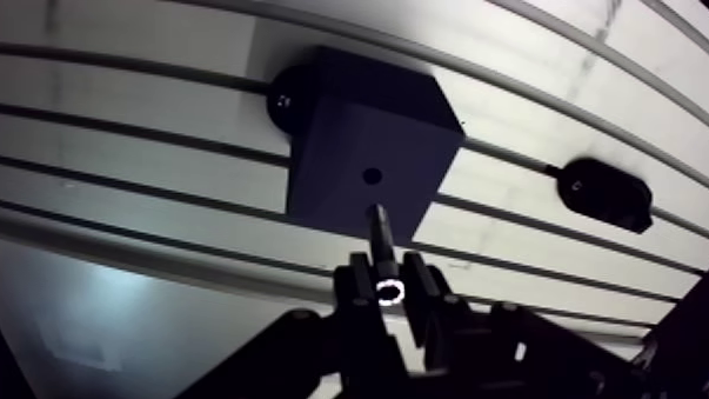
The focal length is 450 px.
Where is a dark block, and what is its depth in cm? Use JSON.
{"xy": [378, 137], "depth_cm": 21.1}
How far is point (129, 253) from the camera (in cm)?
36.9
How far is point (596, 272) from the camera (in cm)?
37.2
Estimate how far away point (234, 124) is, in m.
0.286
